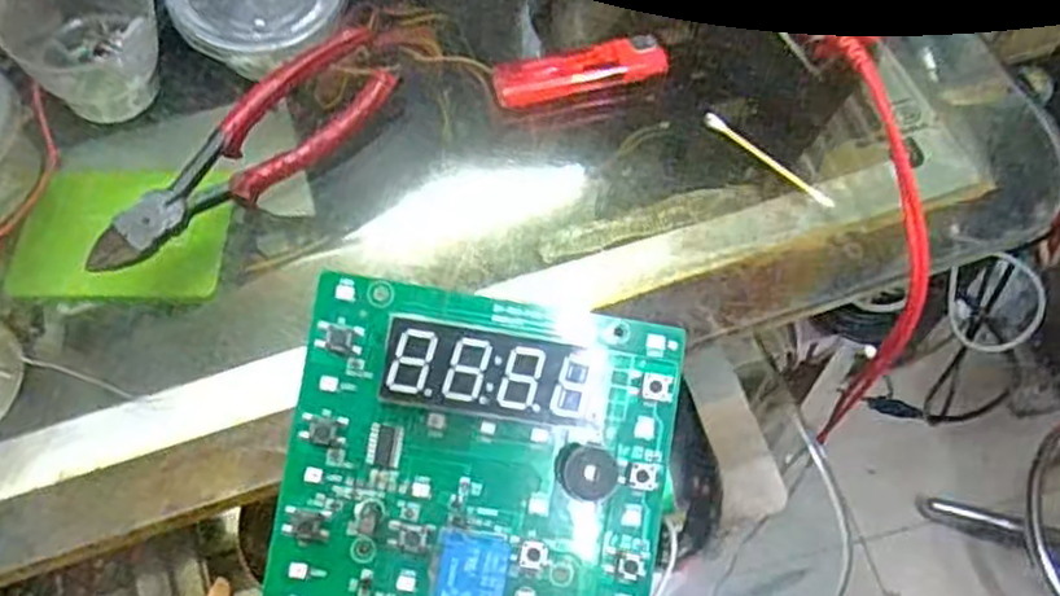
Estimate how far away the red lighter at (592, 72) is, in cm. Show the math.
Endpoints: (494, 90), (667, 52)
True size ≈ 8.2 cm
Apparent size = √((667 - 494)² + (90 - 52)²) = 177 px
Focal length ≈ 870 px
Distance from the camera = focal length × true size / apparent size = 870 × 8.2 / 177 = 40.3 cm
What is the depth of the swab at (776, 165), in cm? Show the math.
Endpoints: (703, 115), (834, 205)
True size ≈ 6.9 cm
Apparent size = √((834 - 703)² + (205 - 115)²) = 159 px
Distance from the camera = focal length × true size / apparent size = 870 × 6.9 / 159 = 37.8 cm
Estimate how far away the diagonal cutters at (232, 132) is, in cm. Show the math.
Endpoints: (88, 271), (389, 69)
True size ≈ 15.8 cm
Apparent size = √((389 - 88)² + (271 - 69)²) = 362 px
Distance from the camera = focal length × true size / apparent size = 870 × 15.8 / 362 = 38.0 cm
